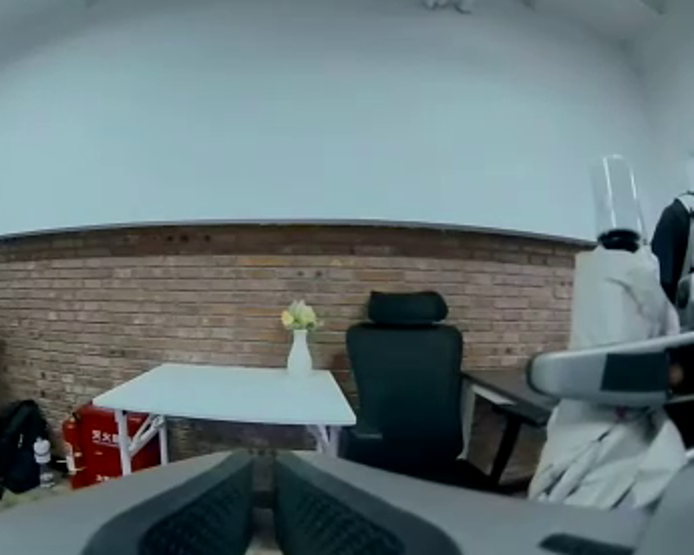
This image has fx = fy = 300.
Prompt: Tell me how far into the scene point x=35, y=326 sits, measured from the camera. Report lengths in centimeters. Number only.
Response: 111.8

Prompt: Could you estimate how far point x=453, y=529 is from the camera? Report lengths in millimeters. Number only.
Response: 59

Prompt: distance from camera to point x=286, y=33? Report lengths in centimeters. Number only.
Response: 134.5

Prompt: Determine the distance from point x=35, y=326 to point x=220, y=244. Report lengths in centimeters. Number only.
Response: 123.3

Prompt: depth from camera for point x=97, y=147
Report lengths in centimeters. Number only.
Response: 113.1

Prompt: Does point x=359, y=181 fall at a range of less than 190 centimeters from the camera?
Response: yes

